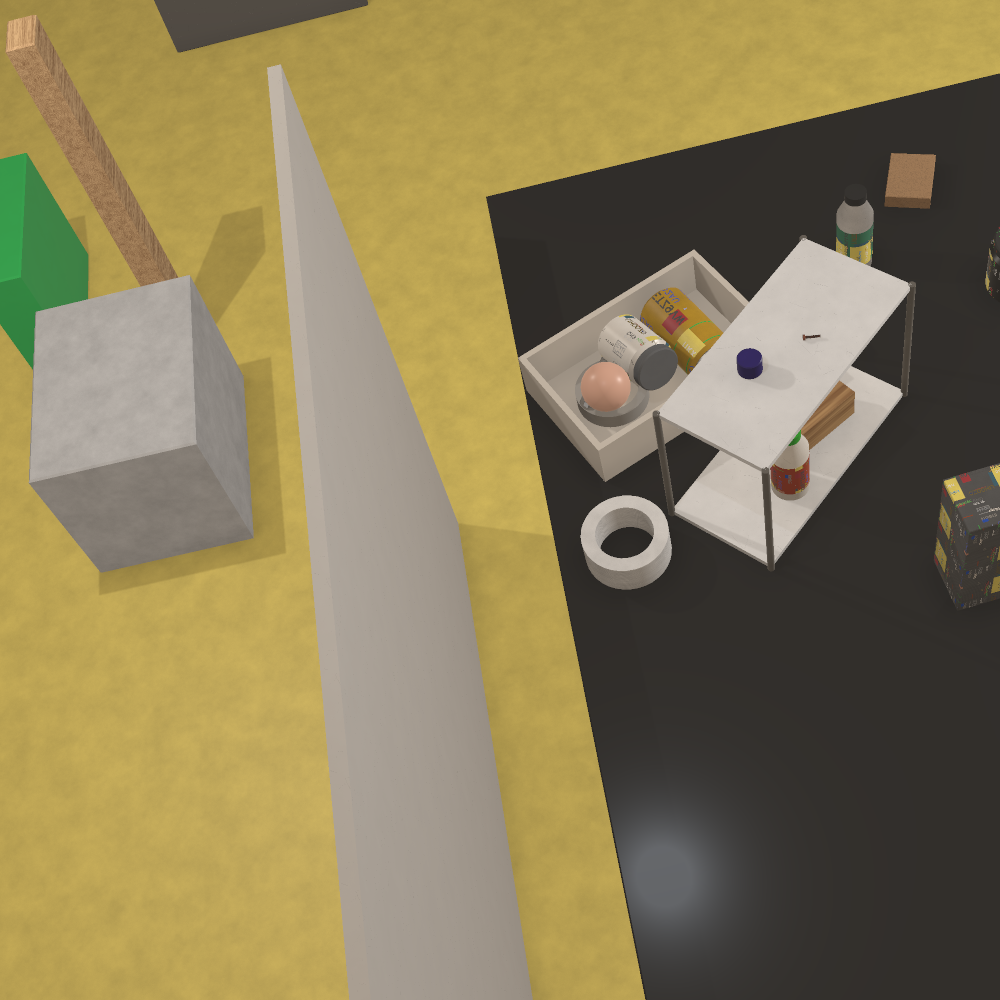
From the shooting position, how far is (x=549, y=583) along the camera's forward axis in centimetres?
300.6

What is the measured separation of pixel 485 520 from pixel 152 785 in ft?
2.784

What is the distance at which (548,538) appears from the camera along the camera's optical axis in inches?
120.62

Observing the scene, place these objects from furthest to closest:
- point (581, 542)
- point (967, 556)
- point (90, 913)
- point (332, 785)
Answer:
point (90, 913) → point (581, 542) → point (967, 556) → point (332, 785)

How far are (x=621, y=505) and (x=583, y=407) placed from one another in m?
0.174

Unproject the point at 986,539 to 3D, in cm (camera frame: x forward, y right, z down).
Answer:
(170.1, 55.2, 4.5)

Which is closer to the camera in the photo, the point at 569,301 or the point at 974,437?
the point at 974,437

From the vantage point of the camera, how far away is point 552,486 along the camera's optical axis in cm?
203.8

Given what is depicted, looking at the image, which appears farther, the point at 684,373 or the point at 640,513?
the point at 684,373

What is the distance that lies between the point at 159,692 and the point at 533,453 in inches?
36.05

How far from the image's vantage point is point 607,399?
6.492 feet

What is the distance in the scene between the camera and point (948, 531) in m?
1.765

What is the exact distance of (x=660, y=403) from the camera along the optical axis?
207.7cm

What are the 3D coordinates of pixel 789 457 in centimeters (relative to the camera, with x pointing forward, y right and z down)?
(187.4, 36.2, -5.3)

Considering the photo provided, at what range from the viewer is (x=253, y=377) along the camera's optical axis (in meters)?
3.441

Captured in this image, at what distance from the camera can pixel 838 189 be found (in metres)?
2.232

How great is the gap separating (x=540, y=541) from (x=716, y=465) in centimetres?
109.1
